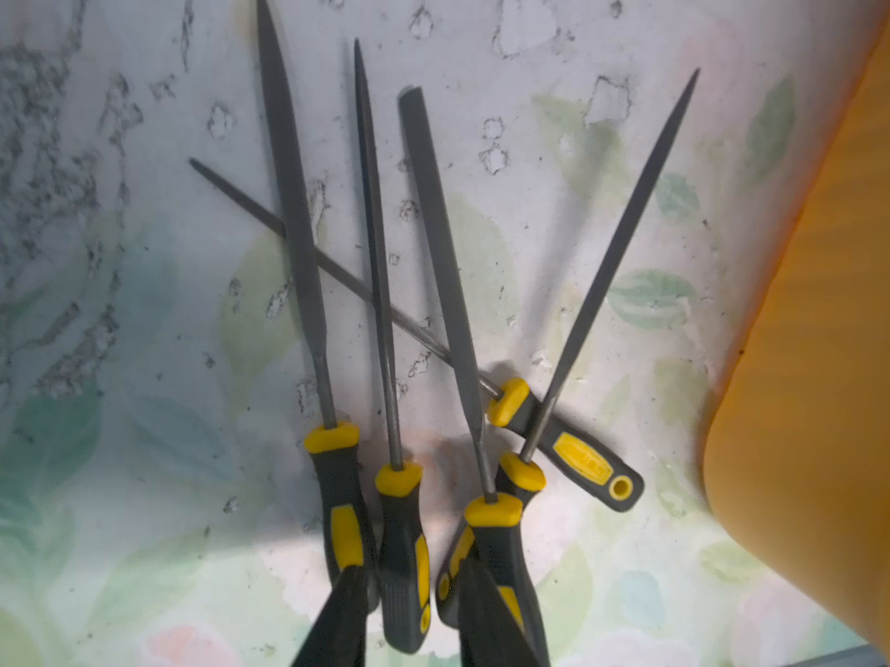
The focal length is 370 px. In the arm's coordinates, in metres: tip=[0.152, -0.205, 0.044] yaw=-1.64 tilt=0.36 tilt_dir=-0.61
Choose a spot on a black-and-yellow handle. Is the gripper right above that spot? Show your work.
Black-and-yellow handle: at (404, 547)
Spot straight below the gripper: (402, 510)
Gap right in the image ~ 0.001 m
Gap up in the image ~ -0.011 m
Image right, in the arm's axes = (cos(yaw), sin(yaw)) = (cos(-1.64), sin(-1.64)) = (-0.069, -0.998)
Image up, in the arm's axes = (-sin(yaw), cos(yaw)) = (0.998, -0.069)
Move = gap right * image right + gap up * image up = 0.001 * (-0.069, -0.998) + (-0.011) * (0.998, -0.069) = (-0.011, 0.000) m
Goal = tip + move = (0.152, -0.205) + (-0.011, 0.000) = (0.141, -0.205) m
Distance to move = sqrt((-0.011)**2 + 0.000**2) = 0.011 m
Lined up (within 0.02 m)? 0.011 < 0.02, so yes
